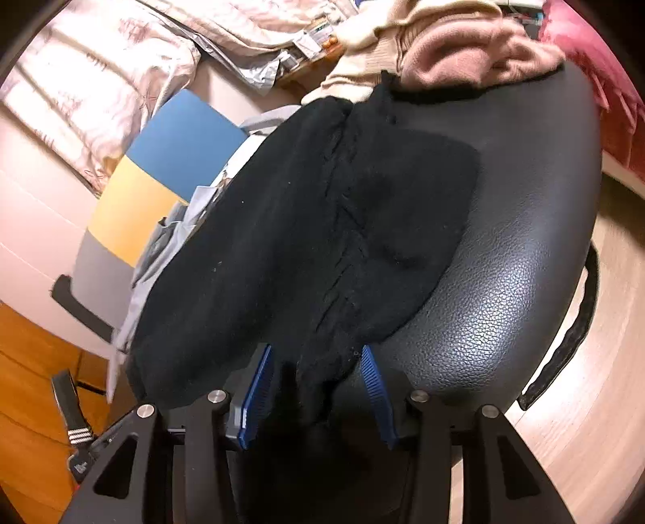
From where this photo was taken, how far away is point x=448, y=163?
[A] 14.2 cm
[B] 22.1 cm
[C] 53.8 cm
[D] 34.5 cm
A
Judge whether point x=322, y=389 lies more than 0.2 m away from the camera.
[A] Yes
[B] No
B
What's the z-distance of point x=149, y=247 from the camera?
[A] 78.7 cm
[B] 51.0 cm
A
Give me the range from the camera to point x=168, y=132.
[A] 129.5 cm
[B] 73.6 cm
B
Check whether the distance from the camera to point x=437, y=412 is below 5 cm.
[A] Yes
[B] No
B
